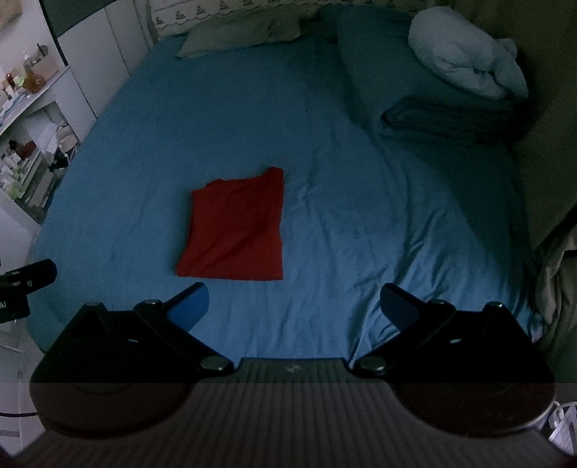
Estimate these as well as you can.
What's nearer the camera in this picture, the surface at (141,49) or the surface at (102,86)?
the surface at (102,86)
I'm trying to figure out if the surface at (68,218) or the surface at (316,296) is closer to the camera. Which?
the surface at (316,296)
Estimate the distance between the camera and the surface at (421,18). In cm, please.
63.6 cm
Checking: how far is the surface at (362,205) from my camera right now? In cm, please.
70.3 cm
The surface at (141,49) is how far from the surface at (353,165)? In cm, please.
192.7 cm
